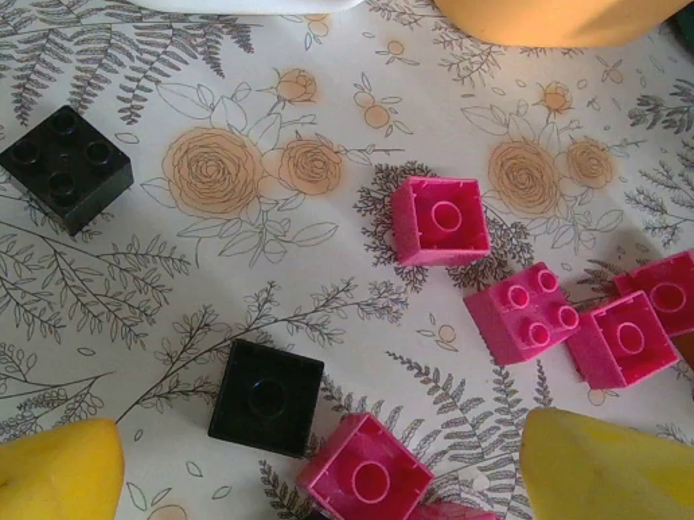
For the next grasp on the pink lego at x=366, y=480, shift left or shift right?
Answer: Right
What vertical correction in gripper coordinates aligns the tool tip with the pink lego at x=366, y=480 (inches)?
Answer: Down: 2.9 inches
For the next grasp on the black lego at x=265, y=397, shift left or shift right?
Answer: Left
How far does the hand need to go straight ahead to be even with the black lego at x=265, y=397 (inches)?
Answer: 2.4 inches
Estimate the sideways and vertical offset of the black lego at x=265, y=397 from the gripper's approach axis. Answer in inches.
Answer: Left: 0.7 inches / down: 1.8 inches
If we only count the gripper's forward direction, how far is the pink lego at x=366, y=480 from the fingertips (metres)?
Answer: 0.053 metres
